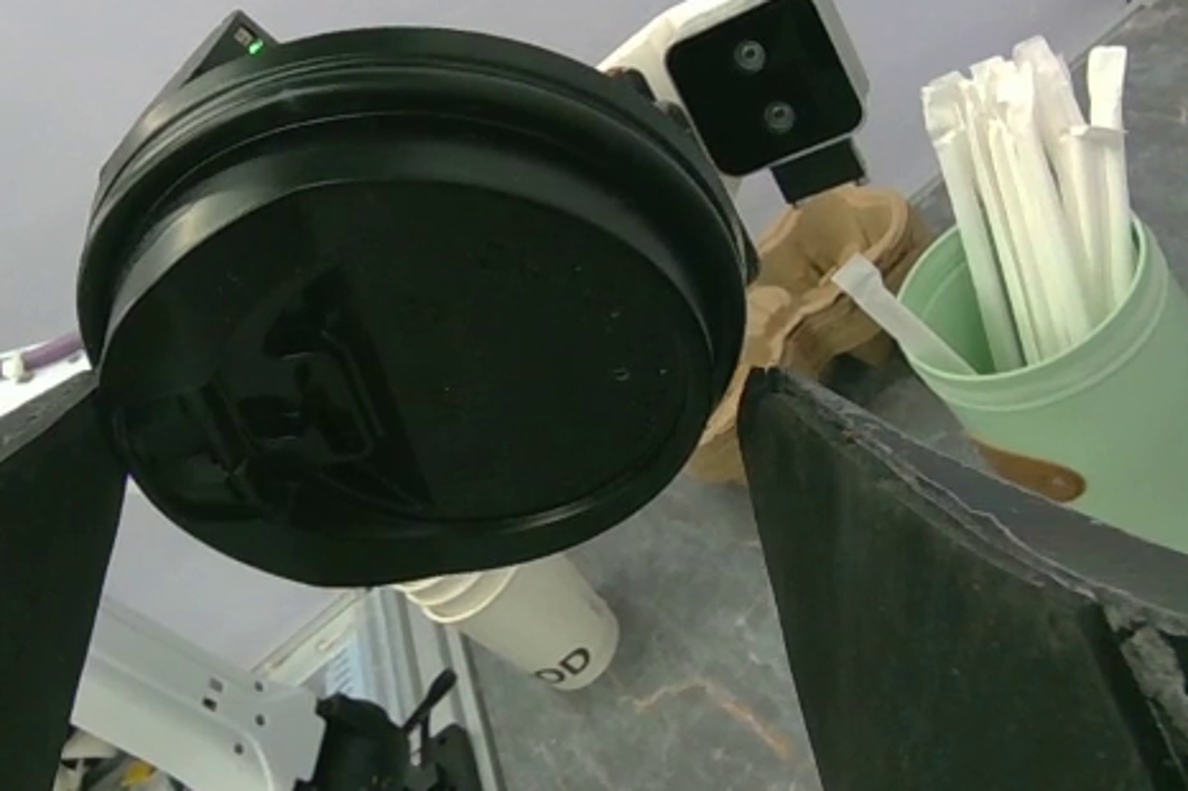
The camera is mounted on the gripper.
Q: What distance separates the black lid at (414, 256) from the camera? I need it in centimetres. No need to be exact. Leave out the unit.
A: 12
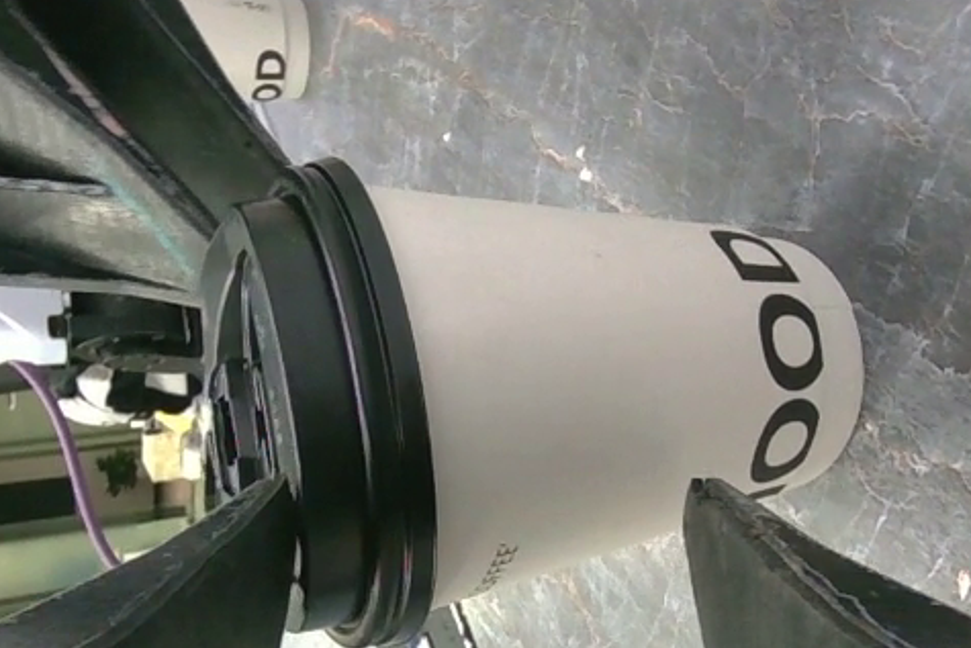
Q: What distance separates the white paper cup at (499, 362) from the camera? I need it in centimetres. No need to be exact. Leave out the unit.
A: 14
